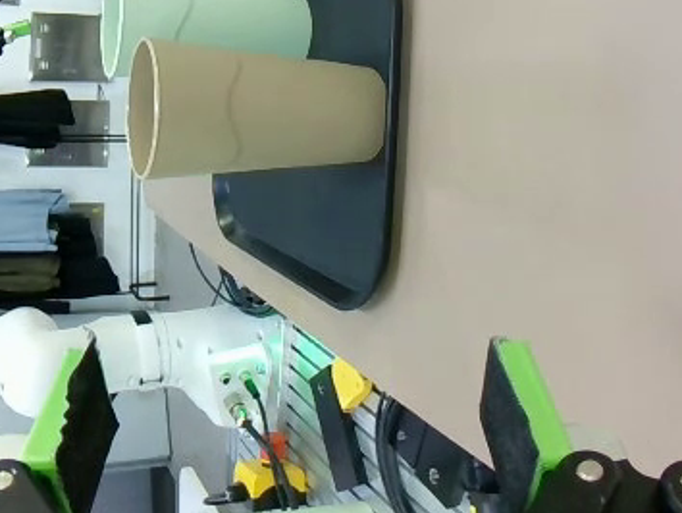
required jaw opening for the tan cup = 7.0 centimetres
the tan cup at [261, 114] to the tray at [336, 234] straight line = 14.5 centimetres
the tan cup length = 16.8 centimetres
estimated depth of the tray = 51.8 centimetres
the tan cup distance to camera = 40.8 centimetres
